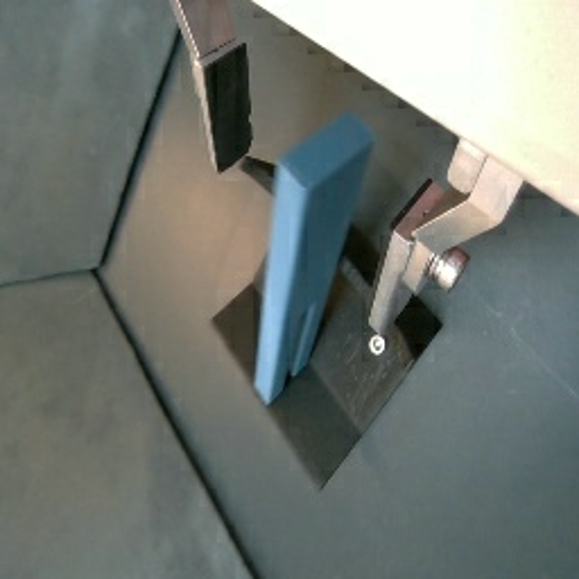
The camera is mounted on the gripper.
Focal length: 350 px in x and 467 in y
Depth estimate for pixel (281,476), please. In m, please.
about 0.29 meters

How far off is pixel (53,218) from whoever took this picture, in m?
about 0.38 meters

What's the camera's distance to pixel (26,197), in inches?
about 14 inches

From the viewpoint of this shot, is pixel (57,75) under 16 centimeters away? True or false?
false

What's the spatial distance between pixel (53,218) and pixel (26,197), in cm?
about 3 centimeters

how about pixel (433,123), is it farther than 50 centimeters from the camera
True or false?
false

